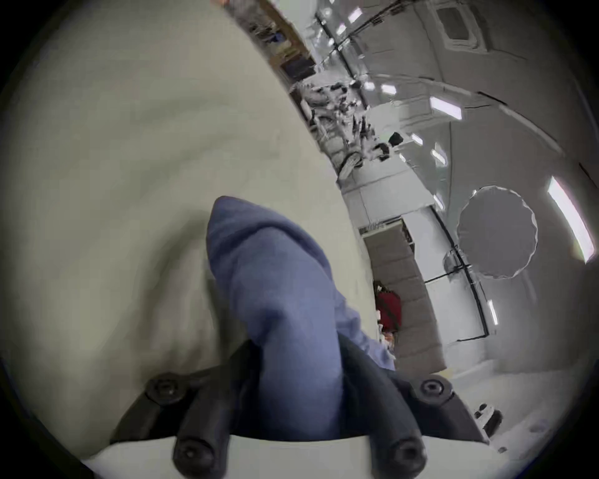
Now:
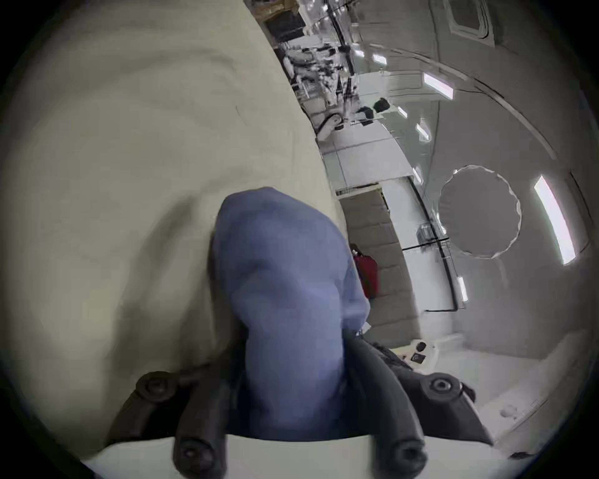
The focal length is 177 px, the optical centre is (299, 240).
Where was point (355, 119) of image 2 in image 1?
[373, 156]
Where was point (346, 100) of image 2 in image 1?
[363, 139]
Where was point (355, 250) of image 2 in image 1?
[380, 286]
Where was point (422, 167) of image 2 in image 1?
[443, 194]
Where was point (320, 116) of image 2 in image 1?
[340, 155]
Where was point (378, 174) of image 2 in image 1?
[400, 207]
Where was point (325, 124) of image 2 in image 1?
[345, 163]
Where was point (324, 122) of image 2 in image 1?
[345, 161]
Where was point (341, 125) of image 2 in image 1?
[361, 163]
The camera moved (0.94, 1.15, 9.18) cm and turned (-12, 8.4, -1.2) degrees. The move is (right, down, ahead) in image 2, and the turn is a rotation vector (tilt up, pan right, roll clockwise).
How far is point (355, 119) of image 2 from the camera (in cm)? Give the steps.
Match in image 1: (373, 156)
Lens distortion: too large to triangulate
Estimated depth ≈ 194.8 cm
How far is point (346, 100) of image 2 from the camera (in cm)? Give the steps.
Match in image 1: (363, 139)
Lens distortion: too large to triangulate
Estimated depth ≈ 170.2 cm
